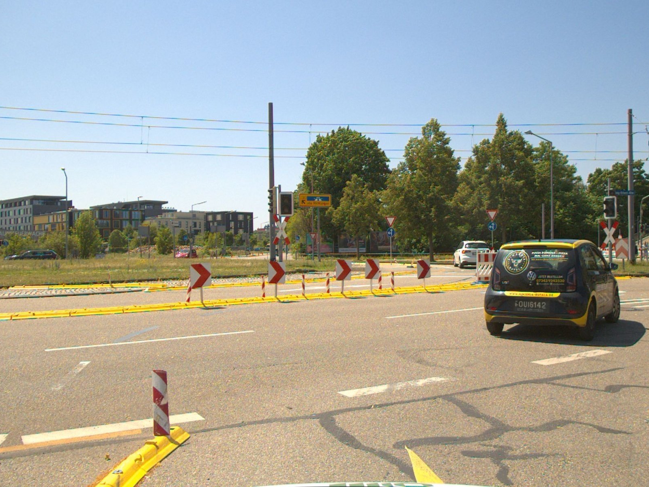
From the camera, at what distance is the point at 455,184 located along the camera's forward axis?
208ft

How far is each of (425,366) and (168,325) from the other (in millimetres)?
5370

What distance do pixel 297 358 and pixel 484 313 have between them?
2.84 meters

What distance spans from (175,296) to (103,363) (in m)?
9.11

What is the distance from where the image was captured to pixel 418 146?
65365 millimetres

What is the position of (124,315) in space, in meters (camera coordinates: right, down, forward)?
(-3.98, 1.36, 13.20)

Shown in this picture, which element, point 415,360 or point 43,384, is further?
point 415,360

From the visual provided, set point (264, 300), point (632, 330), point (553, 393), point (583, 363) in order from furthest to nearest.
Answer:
point (264, 300), point (632, 330), point (583, 363), point (553, 393)

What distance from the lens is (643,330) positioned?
35.0ft

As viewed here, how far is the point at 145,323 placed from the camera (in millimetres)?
11819

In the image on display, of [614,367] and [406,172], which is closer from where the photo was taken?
[614,367]

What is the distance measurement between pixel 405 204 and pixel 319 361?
55.4 metres

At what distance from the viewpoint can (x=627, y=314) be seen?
42.6 feet

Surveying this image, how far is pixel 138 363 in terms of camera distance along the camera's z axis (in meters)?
8.22

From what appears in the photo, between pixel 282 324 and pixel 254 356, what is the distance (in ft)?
9.40

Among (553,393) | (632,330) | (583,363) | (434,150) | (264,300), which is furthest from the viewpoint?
(434,150)

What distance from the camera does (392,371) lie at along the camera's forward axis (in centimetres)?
766

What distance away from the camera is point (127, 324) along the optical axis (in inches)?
462

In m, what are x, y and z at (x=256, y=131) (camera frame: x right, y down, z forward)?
(-3.46, -5.47, 33.79)

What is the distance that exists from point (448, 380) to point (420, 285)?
551 inches

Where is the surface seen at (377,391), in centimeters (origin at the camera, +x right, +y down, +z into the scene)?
(53, 143, 667)

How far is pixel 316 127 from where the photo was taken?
31.0 metres

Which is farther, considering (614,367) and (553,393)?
(614,367)
